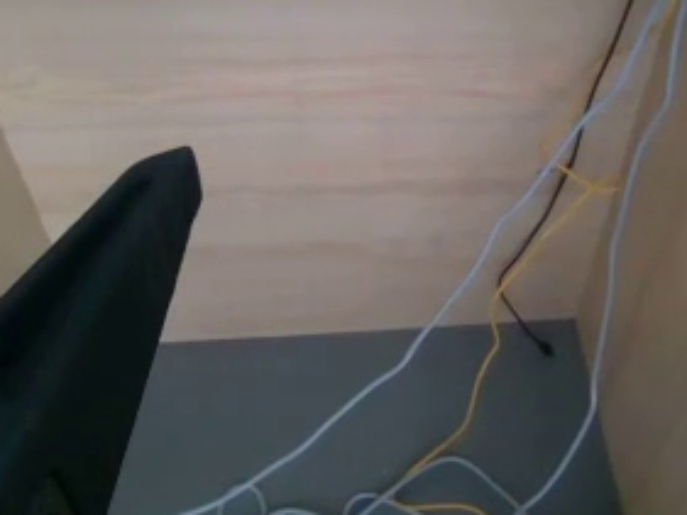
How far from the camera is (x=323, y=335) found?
3.978ft

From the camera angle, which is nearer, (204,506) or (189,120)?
(189,120)

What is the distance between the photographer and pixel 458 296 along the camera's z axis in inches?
46.22

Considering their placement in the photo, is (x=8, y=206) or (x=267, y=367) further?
(x=267, y=367)

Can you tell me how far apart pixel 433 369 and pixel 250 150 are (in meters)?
0.433

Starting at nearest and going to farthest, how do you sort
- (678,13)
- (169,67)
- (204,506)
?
(678,13), (169,67), (204,506)

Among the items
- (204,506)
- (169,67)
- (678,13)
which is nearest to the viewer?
(678,13)

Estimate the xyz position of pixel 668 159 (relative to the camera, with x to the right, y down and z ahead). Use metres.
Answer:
(0.352, -0.104, 0.838)

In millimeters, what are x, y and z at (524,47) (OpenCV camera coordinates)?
(195, -226, 848)

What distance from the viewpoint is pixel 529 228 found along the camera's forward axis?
106.5 centimetres

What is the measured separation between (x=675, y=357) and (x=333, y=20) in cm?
52.1

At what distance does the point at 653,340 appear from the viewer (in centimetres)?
92.6

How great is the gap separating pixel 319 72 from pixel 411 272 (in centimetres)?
37.2

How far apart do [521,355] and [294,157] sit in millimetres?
467

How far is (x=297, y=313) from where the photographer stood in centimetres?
121.1

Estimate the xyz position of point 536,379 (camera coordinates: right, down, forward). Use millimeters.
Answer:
(281, 180, 1163)

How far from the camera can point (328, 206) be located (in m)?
1.034

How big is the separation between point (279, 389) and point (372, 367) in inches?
5.24

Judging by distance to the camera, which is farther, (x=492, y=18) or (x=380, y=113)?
(x=380, y=113)

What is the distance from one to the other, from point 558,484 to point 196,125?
66.4 centimetres

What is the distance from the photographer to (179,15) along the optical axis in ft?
2.683

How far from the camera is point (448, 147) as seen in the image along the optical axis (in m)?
0.960

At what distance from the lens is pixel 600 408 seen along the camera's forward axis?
3.691 feet
